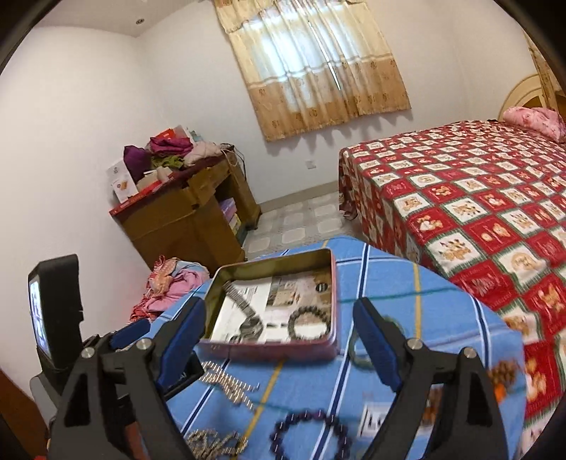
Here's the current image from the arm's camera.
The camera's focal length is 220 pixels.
The camera sees the point at (319, 363) at a depth of 0.7 feet.
The range from the camera to the point at (400, 187) is 1.7 feet.
Measured from the camera, the point at (186, 288) is 3.6 feet away.
Of the point at (201, 260) and the point at (301, 228), the one in front from the camera's view is the point at (201, 260).
From where the picture was taken, the point at (282, 166) is about 6.8 feet away.
